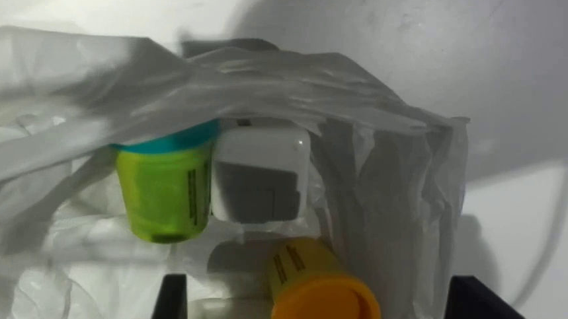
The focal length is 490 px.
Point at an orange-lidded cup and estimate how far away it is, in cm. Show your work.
Location: (326, 310)
Opposite edges: (274, 305), (375, 299)
Apparent size = √((375 - 274)² + (305 - 299)²) = 101 px
True size ≈ 4.6 cm
Depth = focal length · true size / apparent size = 490 · 4.6 / 101 = 22.3 cm
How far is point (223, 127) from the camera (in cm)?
21.1
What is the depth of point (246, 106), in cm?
15.4
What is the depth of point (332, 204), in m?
0.247
